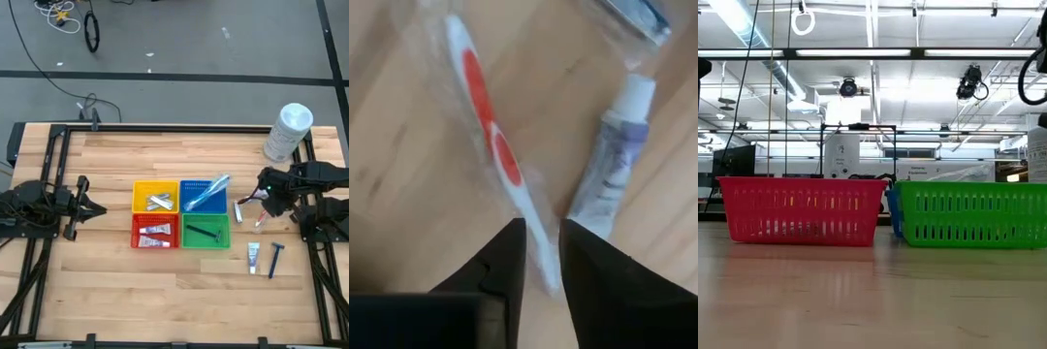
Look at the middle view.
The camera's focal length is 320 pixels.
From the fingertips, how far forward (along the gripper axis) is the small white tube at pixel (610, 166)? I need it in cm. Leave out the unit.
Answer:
6.3
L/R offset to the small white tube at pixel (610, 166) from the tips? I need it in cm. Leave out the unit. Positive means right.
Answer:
3.8
